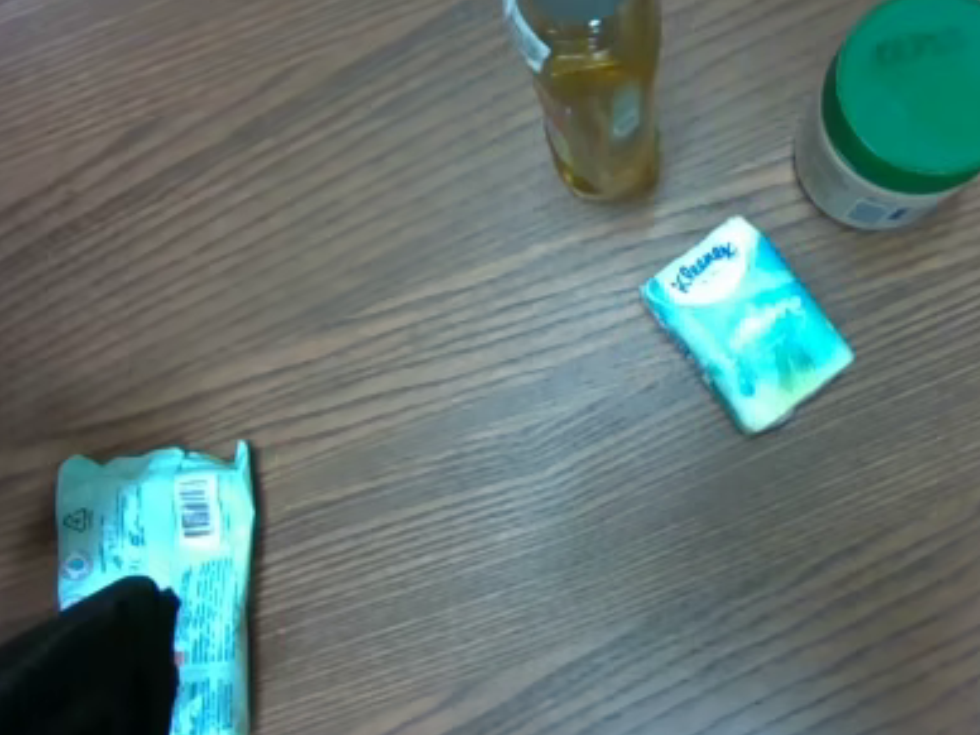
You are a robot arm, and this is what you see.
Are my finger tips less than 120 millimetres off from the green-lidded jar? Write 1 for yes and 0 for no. 0
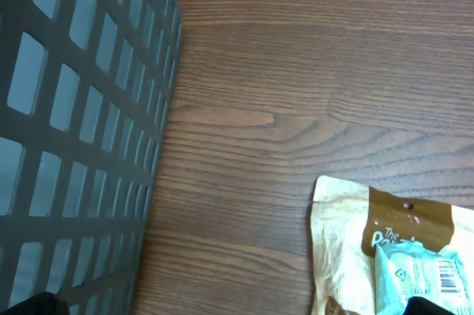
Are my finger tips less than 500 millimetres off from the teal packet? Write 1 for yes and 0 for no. 1
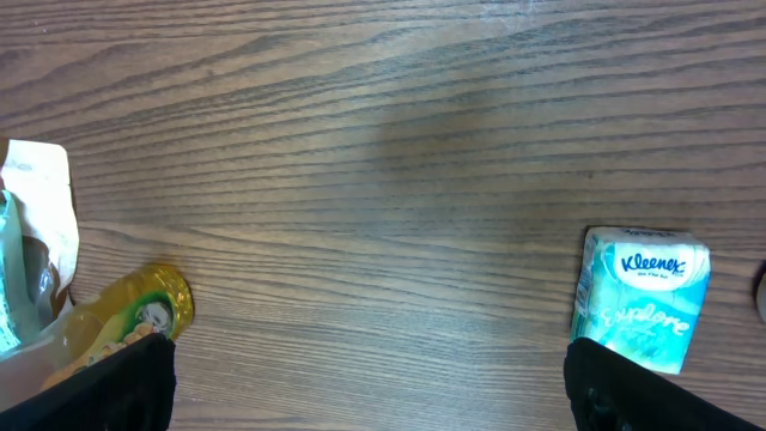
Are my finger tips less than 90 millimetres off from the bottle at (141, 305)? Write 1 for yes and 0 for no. 0
